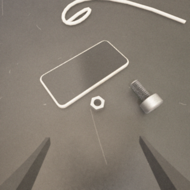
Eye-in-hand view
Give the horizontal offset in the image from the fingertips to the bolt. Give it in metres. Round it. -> 0.07m to the right, more or less.
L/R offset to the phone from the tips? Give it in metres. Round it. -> 0.02m to the left.
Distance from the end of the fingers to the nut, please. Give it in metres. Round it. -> roughly 0.09m
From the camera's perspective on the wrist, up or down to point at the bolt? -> Shift up, then it points at the bolt.
